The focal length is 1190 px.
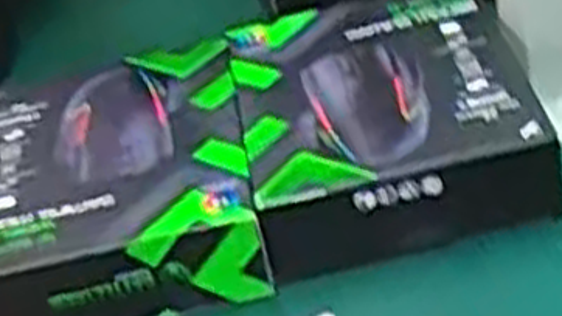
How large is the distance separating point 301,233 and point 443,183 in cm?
7.5

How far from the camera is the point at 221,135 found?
2.089 ft

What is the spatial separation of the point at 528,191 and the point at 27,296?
0.258 m

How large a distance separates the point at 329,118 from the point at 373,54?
0.186 ft

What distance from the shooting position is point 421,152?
59.2cm

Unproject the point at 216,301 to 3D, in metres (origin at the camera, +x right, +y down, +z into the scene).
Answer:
(-0.033, 0.073, 0.611)

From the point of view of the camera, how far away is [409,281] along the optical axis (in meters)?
0.621

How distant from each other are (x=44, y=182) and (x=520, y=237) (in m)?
0.252

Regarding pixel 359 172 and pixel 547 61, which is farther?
pixel 547 61

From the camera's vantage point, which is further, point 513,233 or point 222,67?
point 222,67

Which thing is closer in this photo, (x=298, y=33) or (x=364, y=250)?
(x=364, y=250)

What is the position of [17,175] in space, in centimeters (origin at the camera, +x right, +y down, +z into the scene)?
(-14.2, 1.0, 64.7)

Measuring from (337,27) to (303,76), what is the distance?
5.0 centimetres

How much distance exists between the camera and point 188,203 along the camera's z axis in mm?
599

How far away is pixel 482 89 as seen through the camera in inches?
24.69

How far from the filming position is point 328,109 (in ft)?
2.104

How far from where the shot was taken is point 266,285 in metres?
0.611

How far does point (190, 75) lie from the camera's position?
2.280 ft

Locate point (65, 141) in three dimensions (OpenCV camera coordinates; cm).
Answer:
(-11.7, -0.9, 65.1)

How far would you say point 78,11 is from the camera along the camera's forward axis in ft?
2.907
